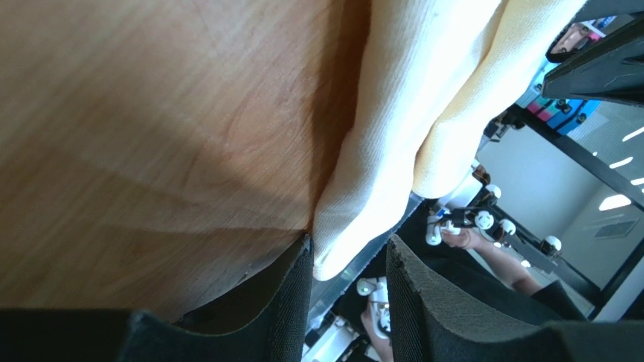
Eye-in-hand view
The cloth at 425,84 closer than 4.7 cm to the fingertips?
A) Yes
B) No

B)

